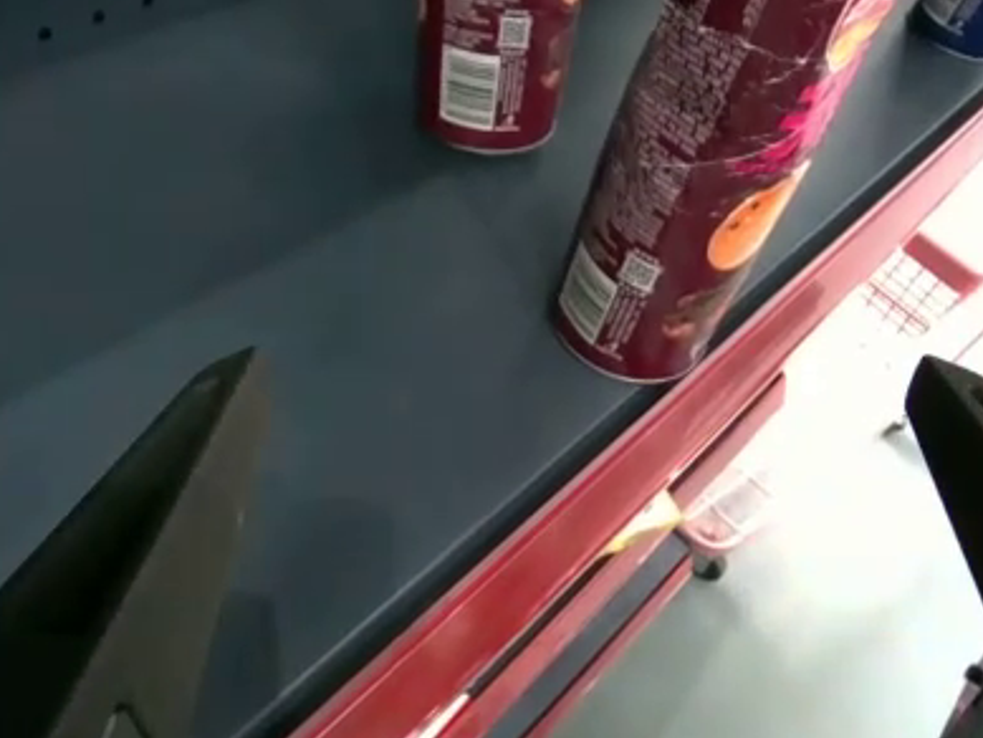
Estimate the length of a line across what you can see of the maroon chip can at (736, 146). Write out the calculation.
Actual span: about 6.3 cm
Edges: (629, 89), (803, 182)
Apparent span = sqrt((803 - 629)^2 + (182 - 89)^2) = 197 px
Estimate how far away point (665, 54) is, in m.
0.243
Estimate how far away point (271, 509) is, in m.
0.269
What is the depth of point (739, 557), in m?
1.439
